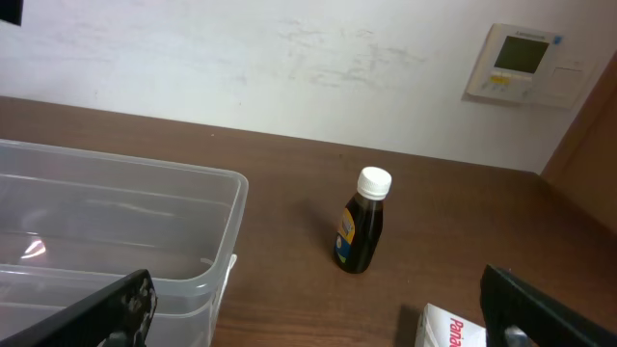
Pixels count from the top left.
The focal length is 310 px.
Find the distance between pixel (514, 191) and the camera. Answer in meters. About 0.603 m
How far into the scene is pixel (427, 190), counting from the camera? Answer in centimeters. About 54.4 cm
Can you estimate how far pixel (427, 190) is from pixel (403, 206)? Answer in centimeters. About 9.0 cm
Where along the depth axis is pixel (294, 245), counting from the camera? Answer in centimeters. About 35.9 cm
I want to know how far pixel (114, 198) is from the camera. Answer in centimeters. About 28.7 cm
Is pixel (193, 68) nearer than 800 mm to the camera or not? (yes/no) Yes
